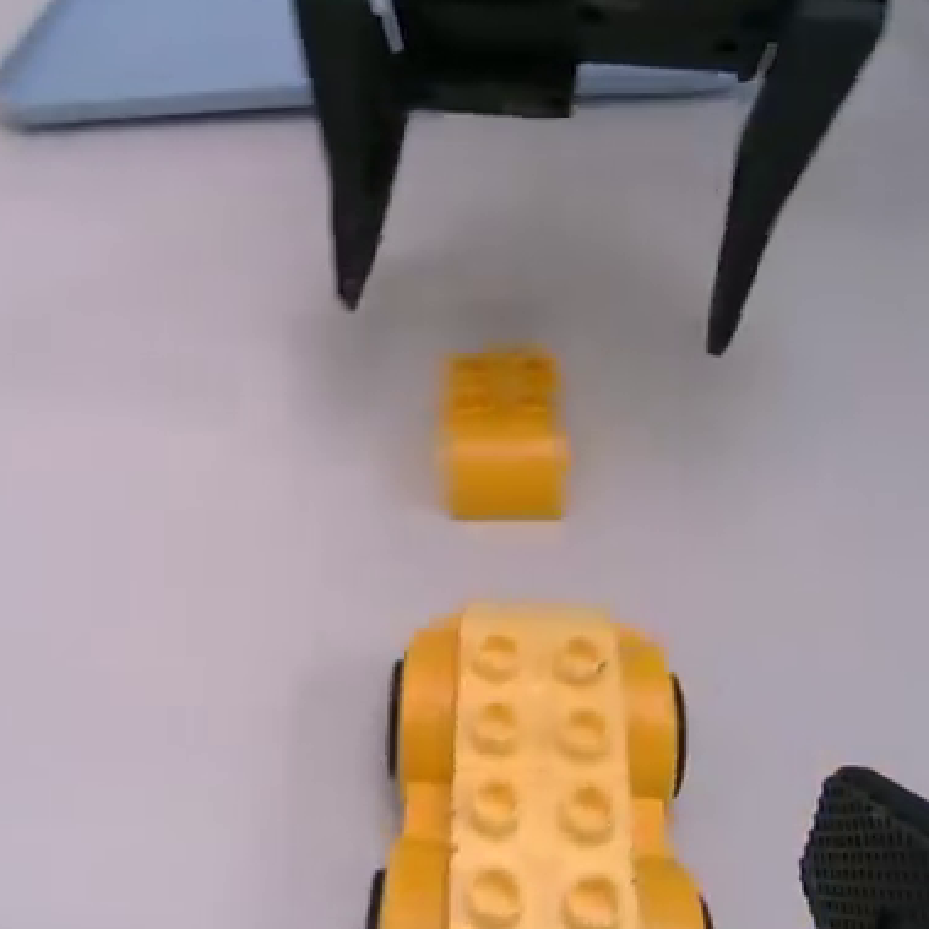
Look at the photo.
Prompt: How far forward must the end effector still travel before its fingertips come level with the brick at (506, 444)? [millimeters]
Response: roughly 164 mm

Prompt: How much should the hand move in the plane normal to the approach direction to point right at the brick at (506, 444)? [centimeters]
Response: right by 4.2 cm / down by 3.2 cm

